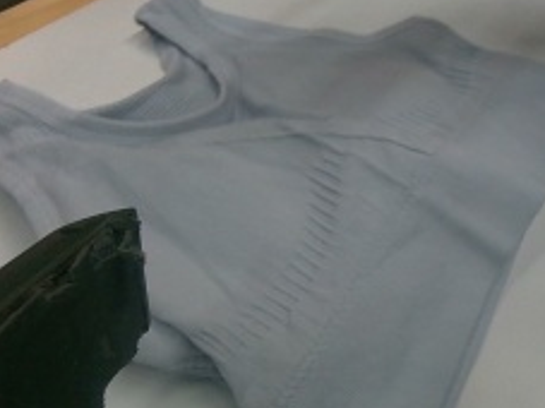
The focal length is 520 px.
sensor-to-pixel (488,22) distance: 0.39 metres
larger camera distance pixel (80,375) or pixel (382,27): Pixel (382,27)
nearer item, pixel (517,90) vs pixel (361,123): Pixel (361,123)
